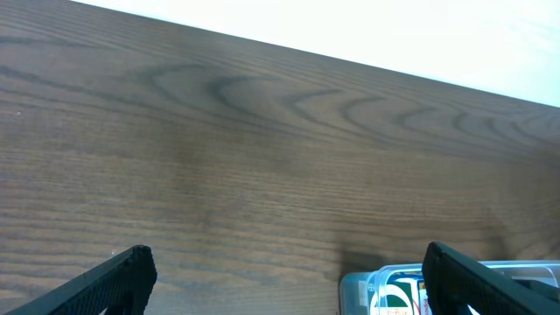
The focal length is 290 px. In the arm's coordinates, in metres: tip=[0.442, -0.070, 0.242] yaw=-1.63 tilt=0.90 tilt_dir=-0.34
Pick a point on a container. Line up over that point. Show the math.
Container: at (363, 284)
Spot straight below the gripper: (204, 268)
Gap right in the image ≈ 0.166 m
Gap up in the image ≈ -0.014 m
Image right, in the arm's axes = (cos(yaw), sin(yaw)) = (cos(-1.63), sin(-1.63)) = (-0.059, -0.998)
Image up, in the arm's axes = (-sin(yaw), cos(yaw)) = (0.998, -0.059)
Move = gap right × image right + gap up × image up = 0.166 × (-0.059, -0.998) + (-0.014) × (0.998, -0.059) = (-0.024, -0.165) m
Target = tip + move = (0.442, -0.070) + (-0.024, -0.165) = (0.418, -0.235) m
Distance to move = √((-0.024)² + (-0.165)²) = 0.167 m
Already lined up (within 0.02 m)? 0.167 ≥ 0.02, so no
